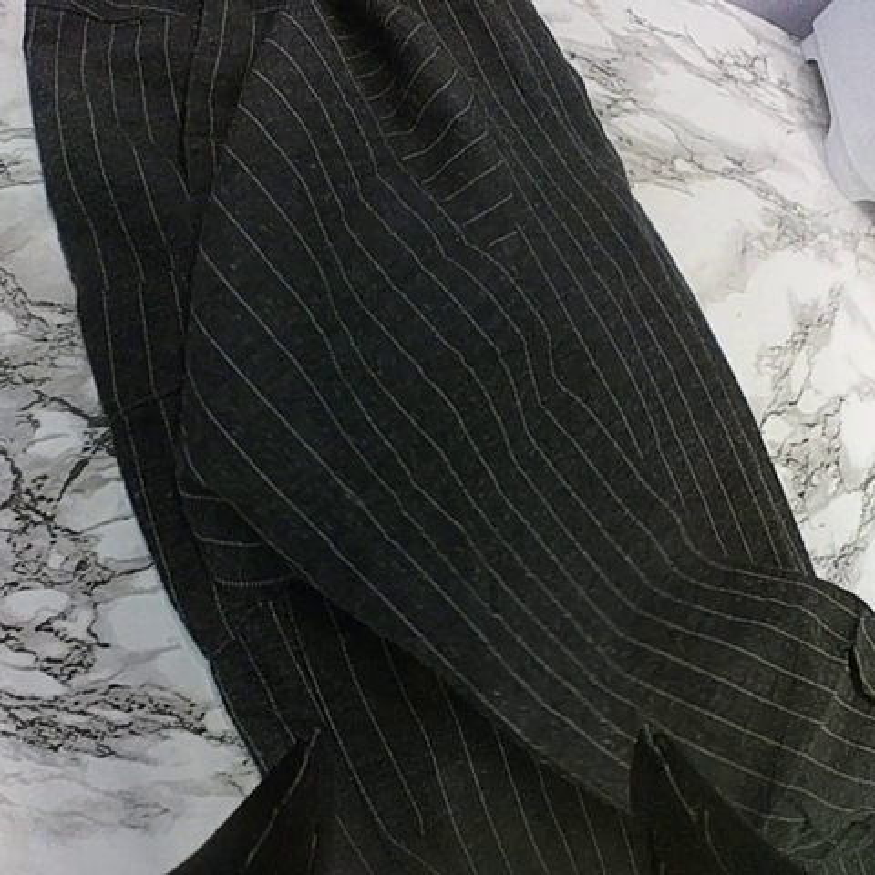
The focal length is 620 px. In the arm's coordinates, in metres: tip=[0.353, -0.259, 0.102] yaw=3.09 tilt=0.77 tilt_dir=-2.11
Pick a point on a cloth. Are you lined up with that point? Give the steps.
Cloth: pixel (463, 514)
Spot straight below the gripper: (368, 697)
Gap right in the picture ≈ 0.026 m
Gap up in the picture ≈ 0.053 m
Picture right, in the arm's axes = (cos(yaw), sin(yaw)) = (cos(3.09), sin(3.09)) = (-0.999, 0.052)
Picture up, in the arm's axes = (-sin(yaw), cos(yaw)) = (-0.052, -0.999)
Move = gap right × picture right + gap up × picture up = 0.026 × (-0.999, 0.052) + 0.053 × (-0.052, -0.999) = (-0.029, -0.052) m
New position = tip + move = (0.353, -0.259) + (-0.029, -0.052) = (0.324, -0.311) m
Distance to move = √((-0.029)² + (-0.052)²) = 0.060 m
Lined up (within 0.02 m)? 0.060 ≥ 0.02, so no
